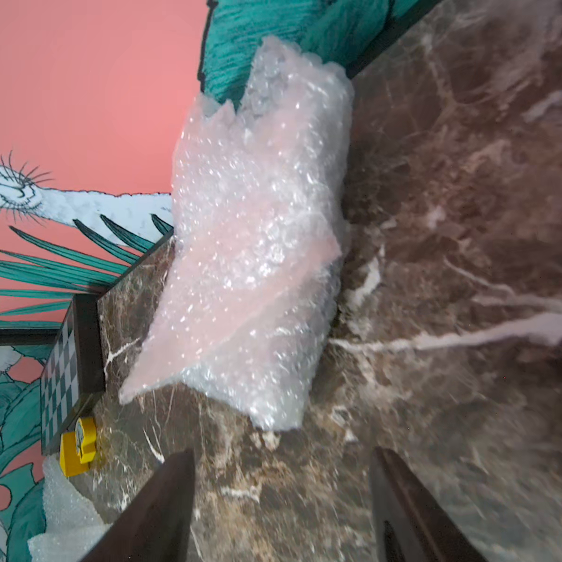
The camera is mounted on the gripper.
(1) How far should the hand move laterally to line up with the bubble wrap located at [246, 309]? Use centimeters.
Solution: left: 1.7 centimeters
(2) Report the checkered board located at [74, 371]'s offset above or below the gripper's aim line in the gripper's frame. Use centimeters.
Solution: down: 19.7 centimeters
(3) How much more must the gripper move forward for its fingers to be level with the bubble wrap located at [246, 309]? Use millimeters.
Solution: 74 millimeters
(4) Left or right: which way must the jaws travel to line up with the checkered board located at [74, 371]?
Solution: left
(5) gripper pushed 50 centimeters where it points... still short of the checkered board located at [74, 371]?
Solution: no
